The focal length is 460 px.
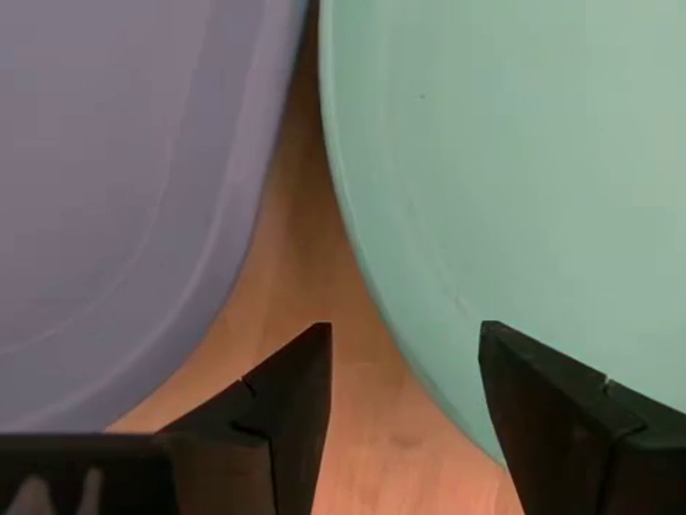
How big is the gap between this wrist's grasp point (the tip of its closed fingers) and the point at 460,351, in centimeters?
4.1

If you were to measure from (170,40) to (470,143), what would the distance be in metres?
0.091

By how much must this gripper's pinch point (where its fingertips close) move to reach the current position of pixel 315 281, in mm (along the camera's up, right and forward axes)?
(13, -22, 24)

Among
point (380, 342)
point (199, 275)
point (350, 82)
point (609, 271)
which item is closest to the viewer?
point (199, 275)

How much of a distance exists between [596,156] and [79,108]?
16.2 centimetres

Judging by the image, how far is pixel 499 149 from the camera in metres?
0.150

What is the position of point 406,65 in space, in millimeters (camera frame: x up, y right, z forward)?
(57, 19, 136)

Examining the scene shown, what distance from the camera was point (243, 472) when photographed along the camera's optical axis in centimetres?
5.0

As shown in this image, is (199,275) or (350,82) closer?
(199,275)

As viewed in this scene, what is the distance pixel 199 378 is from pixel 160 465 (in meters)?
0.091

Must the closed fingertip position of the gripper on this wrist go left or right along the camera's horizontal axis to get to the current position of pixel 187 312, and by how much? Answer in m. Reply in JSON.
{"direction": "left", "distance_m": 0.047}

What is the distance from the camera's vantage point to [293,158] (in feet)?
0.424

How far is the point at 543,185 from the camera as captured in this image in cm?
15.7

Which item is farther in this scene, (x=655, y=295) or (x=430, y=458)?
(x=655, y=295)

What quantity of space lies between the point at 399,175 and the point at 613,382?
0.082 metres

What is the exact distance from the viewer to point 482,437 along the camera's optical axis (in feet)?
0.432

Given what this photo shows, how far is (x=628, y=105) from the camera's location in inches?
6.50

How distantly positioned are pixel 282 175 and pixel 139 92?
40mm

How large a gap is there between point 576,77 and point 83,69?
152 mm

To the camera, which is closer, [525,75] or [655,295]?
[525,75]

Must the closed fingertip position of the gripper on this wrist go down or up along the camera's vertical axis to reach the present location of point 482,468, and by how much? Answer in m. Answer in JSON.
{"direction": "down", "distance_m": 0.053}

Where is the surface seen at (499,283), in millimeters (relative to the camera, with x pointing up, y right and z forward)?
(-9, 52, 152)

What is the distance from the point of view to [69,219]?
4.32 inches

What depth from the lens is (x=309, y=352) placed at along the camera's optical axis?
87 mm

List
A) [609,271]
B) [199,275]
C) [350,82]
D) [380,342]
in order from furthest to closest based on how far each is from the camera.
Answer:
[609,271] → [380,342] → [350,82] → [199,275]

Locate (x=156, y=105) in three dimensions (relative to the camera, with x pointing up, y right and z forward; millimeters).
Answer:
(38, -46, 115)

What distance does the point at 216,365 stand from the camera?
123 millimetres
